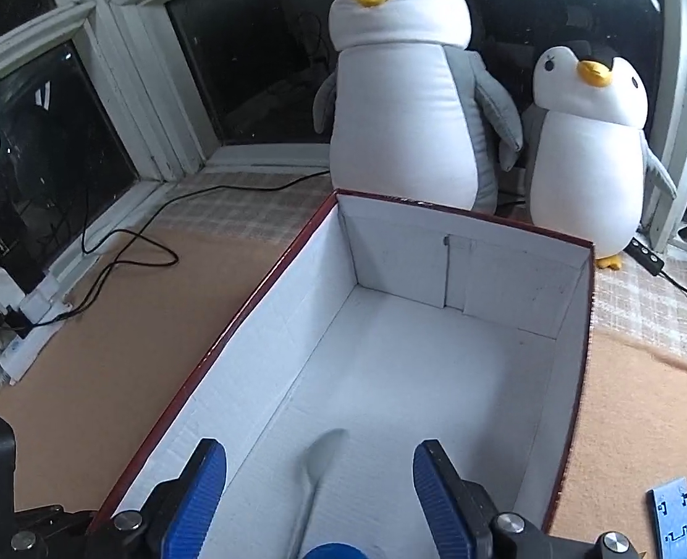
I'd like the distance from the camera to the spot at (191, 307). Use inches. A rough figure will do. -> ~15 in
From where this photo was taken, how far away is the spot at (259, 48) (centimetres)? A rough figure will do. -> ~46 cm
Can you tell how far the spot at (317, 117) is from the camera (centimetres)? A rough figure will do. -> ~40 cm
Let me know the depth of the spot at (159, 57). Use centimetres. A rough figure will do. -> ~48 cm
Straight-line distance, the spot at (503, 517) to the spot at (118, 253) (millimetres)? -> ~563 mm
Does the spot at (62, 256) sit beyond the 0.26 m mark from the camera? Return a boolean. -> True
